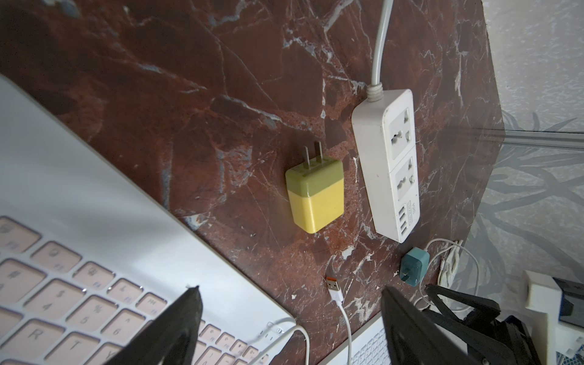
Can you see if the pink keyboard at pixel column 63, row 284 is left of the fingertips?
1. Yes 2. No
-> 1
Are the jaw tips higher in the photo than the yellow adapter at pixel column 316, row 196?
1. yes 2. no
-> 2
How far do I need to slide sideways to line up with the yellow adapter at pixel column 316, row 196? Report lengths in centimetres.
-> Right by 1.8 cm.
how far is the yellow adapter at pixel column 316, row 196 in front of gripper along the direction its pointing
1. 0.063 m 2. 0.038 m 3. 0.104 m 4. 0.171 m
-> 1
